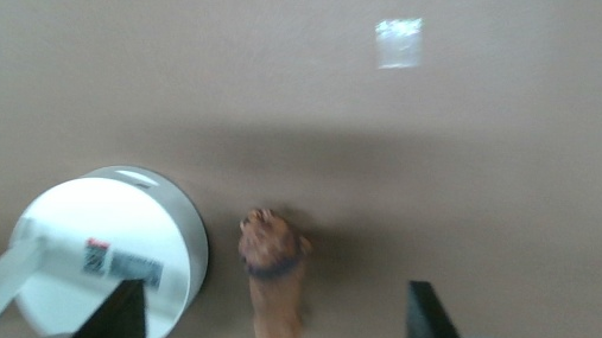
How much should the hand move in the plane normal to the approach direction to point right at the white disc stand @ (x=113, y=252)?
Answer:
112 millimetres left / 33 millimetres down
